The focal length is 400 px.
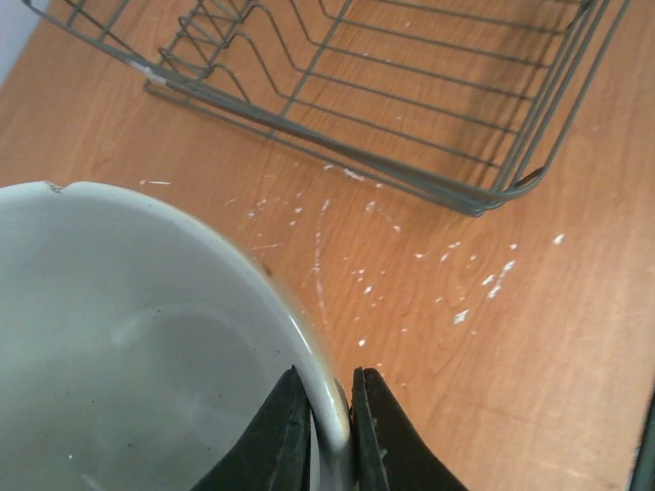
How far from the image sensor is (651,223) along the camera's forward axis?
28.1cm

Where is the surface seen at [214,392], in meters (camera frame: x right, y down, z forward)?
(-0.034, 0.046, 0.125)

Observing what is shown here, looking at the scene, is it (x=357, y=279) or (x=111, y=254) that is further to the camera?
(x=357, y=279)

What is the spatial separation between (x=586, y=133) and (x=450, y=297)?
0.545ft

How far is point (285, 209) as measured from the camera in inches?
13.78

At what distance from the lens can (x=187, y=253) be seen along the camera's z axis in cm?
10.5

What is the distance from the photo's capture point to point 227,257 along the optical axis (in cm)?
7.8

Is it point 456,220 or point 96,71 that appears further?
point 96,71

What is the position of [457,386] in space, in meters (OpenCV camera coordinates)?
(0.095, 0.099, 0.284)

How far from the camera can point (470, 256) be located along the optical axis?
0.305 meters

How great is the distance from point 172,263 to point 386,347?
0.731 feet

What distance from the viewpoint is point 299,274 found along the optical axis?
1.090 feet

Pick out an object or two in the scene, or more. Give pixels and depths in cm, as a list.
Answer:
- cream-white bowl [134, 337]: 12.8 cm

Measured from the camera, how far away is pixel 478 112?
33.1cm

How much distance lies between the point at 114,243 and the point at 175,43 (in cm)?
40.2

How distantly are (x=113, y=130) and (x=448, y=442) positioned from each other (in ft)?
1.405

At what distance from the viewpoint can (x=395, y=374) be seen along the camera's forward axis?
0.971 ft

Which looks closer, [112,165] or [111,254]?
[111,254]
